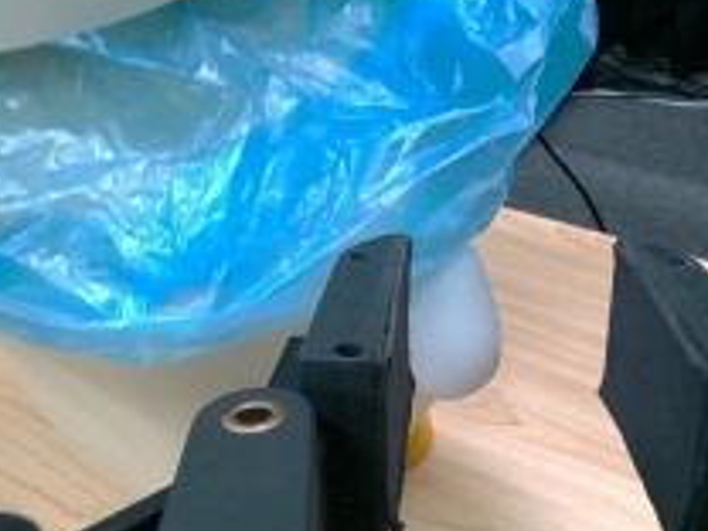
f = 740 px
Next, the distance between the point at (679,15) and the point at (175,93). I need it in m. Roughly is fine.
Straight line: 2.08m.
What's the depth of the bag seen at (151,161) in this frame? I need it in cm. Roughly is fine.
Depth: 14cm.
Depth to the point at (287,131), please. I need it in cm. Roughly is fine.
15cm or so.
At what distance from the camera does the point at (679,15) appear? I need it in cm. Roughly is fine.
190cm, roughly.
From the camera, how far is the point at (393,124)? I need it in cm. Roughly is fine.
I'd estimate 15cm.
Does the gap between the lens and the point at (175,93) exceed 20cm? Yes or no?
No.
